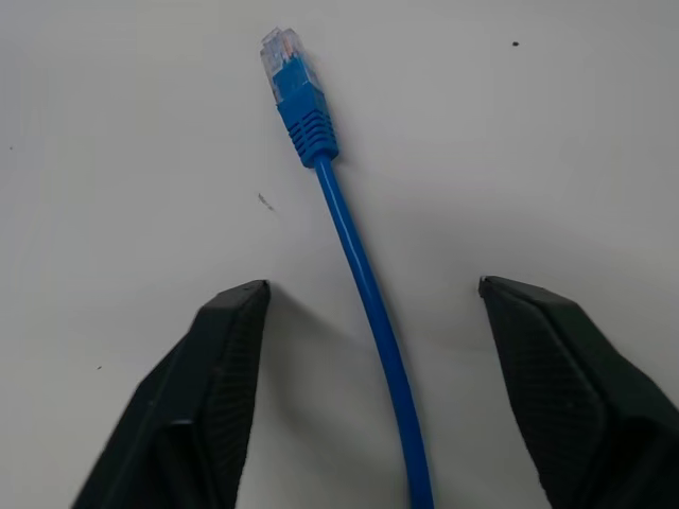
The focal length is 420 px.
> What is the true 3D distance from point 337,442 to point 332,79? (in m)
0.099 m.
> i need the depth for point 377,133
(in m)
0.116 m.
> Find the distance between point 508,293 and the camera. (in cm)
8.5 cm.
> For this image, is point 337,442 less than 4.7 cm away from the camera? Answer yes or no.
No.
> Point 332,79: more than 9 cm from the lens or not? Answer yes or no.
Yes.
